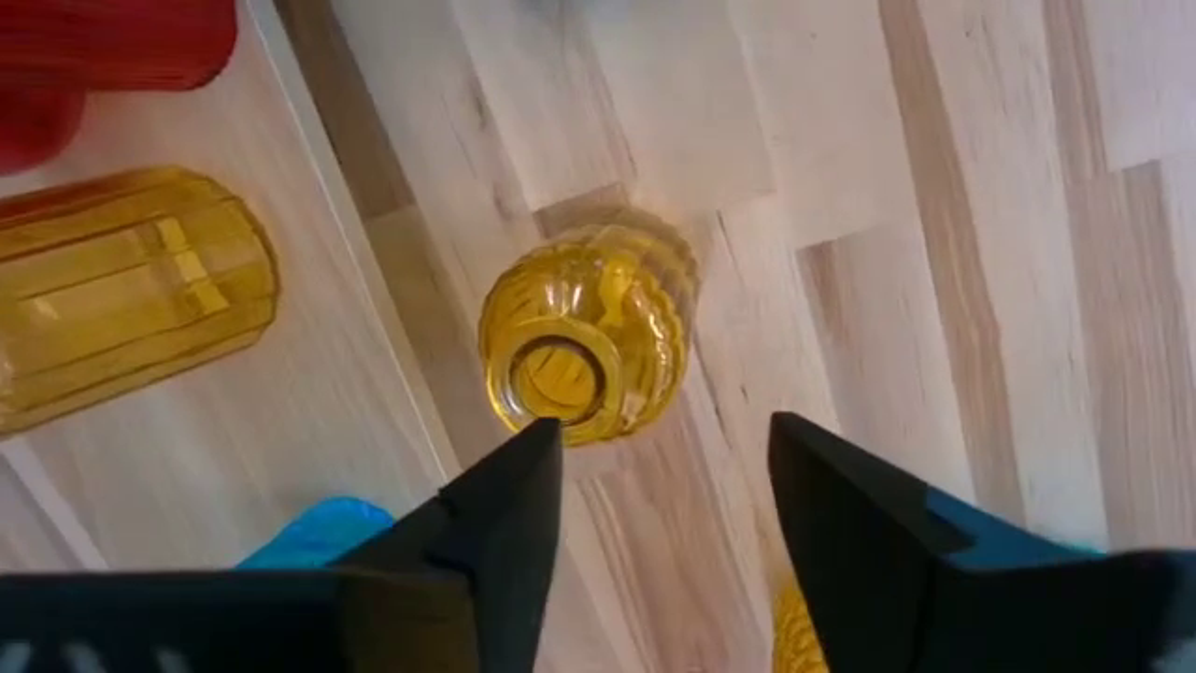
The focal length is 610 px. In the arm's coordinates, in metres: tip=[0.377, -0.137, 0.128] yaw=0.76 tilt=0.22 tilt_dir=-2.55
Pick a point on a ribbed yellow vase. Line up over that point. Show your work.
Ribbed yellow vase: pixel (574, 356)
Where the gripper would land: (712, 278)
Offset right in the image ≈ -0.029 m
Offset up in the image ≈ 0.000 m
Image right, in the arm's axes = (cos(yaw), sin(yaw)) = (cos(0.76), sin(0.76)) = (0.725, 0.689)
Image up, in the arm's axes = (-sin(yaw), cos(yaw)) = (-0.689, 0.725)
Move = offset right × image right + offset up × image up = -0.029 × (0.725, 0.689) + 0.000 × (-0.689, 0.725) = (-0.021, -0.020) m
Goal = tip + move = (0.377, -0.137) + (-0.021, -0.020) = (0.356, -0.157) m
Length of the move = √((-0.021)² + (-0.020)²) = 0.029 m
Lined up before the move (within 0.02 m)? 0.029 ≥ 0.02, so no
